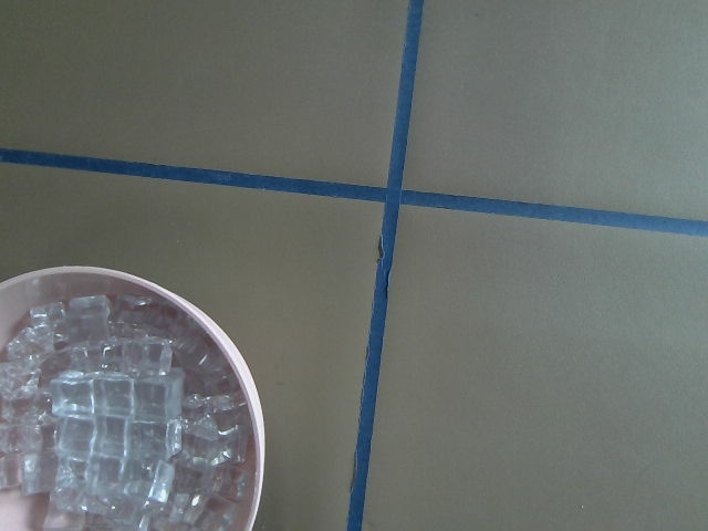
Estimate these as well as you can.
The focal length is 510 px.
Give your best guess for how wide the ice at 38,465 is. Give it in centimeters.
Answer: 2.1 centimeters
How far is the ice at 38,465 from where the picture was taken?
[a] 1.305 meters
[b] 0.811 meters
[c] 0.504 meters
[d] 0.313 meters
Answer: d
